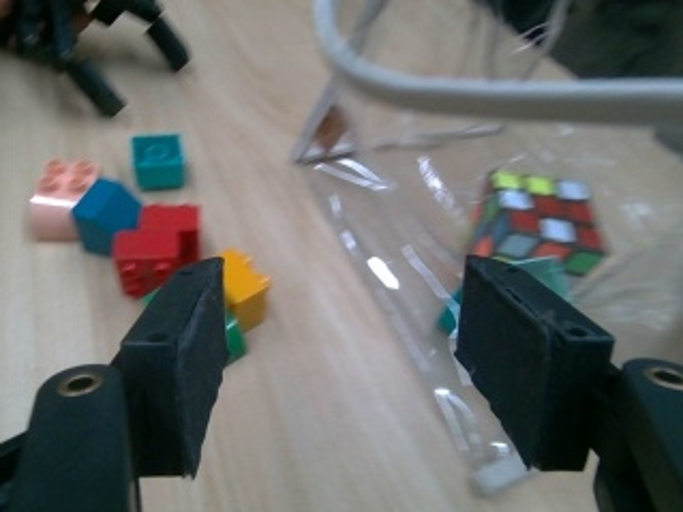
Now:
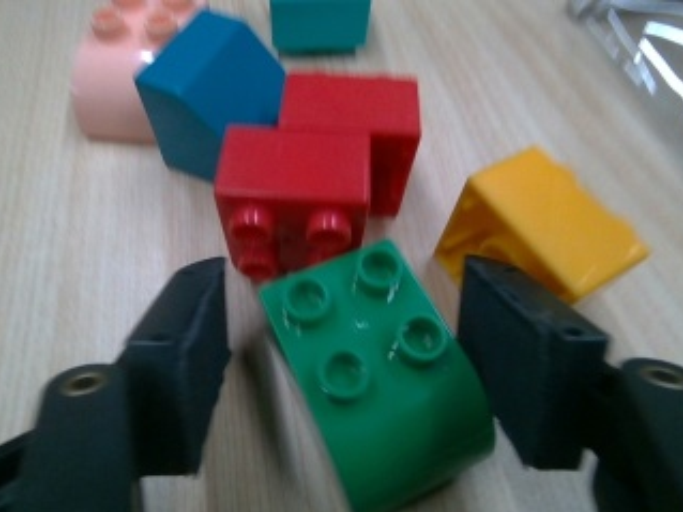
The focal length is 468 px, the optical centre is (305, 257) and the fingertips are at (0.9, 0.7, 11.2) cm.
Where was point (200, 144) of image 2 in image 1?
[103, 240]
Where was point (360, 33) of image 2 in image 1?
[181, 180]
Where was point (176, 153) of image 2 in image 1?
[92, 244]
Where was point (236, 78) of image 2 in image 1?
[118, 209]
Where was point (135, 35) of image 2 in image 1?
[63, 188]
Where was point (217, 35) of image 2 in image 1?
[107, 190]
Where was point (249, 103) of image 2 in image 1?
[125, 220]
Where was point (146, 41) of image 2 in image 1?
[68, 191]
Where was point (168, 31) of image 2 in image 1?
[80, 185]
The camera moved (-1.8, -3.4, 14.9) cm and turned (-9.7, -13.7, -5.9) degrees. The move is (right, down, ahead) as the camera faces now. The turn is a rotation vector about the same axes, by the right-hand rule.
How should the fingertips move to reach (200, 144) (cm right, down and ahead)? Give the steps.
Same point in image 1: (103, 240)
Lens distortion: small, but the parallax is too slight for a reliable depth
Depth by eye ≈ 12.1 cm
Right of the camera = (x − centre x) × depth / focal length = (200 − 305) × 12.1 / 468 = -2.7 cm
Down from the camera = (y − centre y) × depth / focal length = (144 − 257) × 12.1 / 468 = -2.9 cm
Offset = (right, down, depth) − fingertips = (-2.7, -2.9, 12.1) − (0.9, 0.7, 11.2) = (-3.6, -3.6, 0.9) cm
Between the fingers? no
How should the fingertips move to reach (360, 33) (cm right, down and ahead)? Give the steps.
Same point in image 1: (181, 180)
Lens distortion: small
Without the rotation = (181, 180) rotated by (9.7, 13.7, 5.9) degrees = (306, 92)
Parallax in y = 92 − 33 = 59 px
Pixels from centre = 92 − 257 = -165 px
Depth = (focal length × move down − pixels from centre × move ahead) / parallax = (468 × (-3.4) − (-165) × 14.9) / 59 = (-1591.2 − (-2458.5)) / 59 = 867.3 / 59 = 14.7 cm
Right of the camera = (x − centre x) × depth / focal length = (360 − 305) × 14.7 / 468 = 1.7 cm
Down from the camera = (y − centre y) × depth / focal length = (33 − 257) × 14.7 / 468 = -7.0 cm
Offset = (right, down, depth) − fingertips = (1.7, -7.0, 14.7) − (0.9, 0.7, 11.2) = (0.8, -7.7, 3.5) cm
Between the fingers? no
